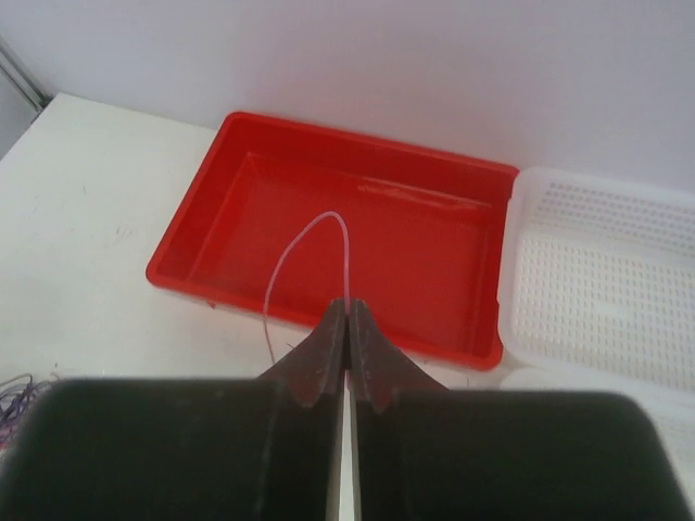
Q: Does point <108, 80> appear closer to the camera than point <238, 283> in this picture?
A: No.
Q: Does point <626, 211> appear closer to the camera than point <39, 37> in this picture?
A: Yes.
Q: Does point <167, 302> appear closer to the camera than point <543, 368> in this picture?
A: No.
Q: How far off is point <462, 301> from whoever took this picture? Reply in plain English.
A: Somewhere near 59.0 cm.
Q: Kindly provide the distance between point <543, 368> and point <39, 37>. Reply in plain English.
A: Straight line: 87.5 cm.
